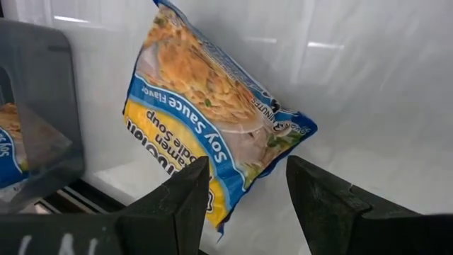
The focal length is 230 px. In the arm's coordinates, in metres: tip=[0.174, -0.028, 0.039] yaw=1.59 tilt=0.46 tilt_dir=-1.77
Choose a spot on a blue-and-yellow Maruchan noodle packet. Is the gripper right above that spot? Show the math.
Blue-and-yellow Maruchan noodle packet: pixel (211, 106)
Going straight down, the gripper lands at: (262, 156)
Gap right in the picture ≈ -0.032 m
Gap up in the picture ≈ 0.026 m
Picture right, in the arm's axes = (cos(yaw), sin(yaw)) = (cos(1.59), sin(1.59)) = (-0.019, 1.000)
Picture up, in the arm's axes = (-sin(yaw), cos(yaw)) = (-1.000, -0.019)
Move = gap right * picture right + gap up * picture up = -0.032 * (-0.019, 1.000) + 0.026 * (-1.000, -0.019) = (-0.025, -0.032) m
New position = tip + move = (0.174, -0.028) + (-0.025, -0.032) = (0.149, -0.060) m
Length of the move = sqrt((-0.025)^2 + (-0.032)^2) = 0.041 m
Lined up (within 0.02 m)? 0.041 >= 0.02, so no
